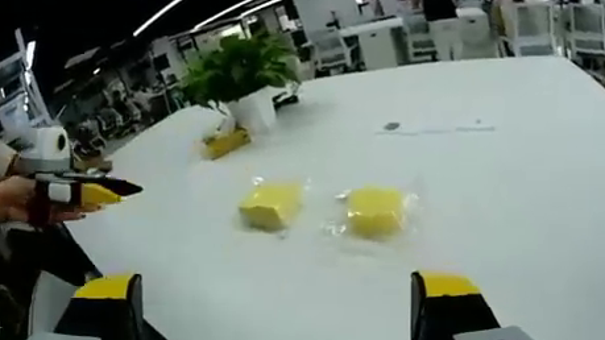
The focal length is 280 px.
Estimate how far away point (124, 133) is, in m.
5.179
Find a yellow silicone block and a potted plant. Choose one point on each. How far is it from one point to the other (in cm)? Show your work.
Yellow silicone block: pixel (269, 208), depth ≈ 43.9 cm
Potted plant: pixel (235, 74), depth ≈ 73.2 cm
Difference in the image plane ≈ 32.2 cm
Depth difference = 73.2 - 43.9 = 29.3 cm
Total distance = √(difference in the image plane² + depth difference²) = √(32.2² + 29.3²) = 43.5 cm
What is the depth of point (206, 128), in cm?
122.6
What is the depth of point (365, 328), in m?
0.242
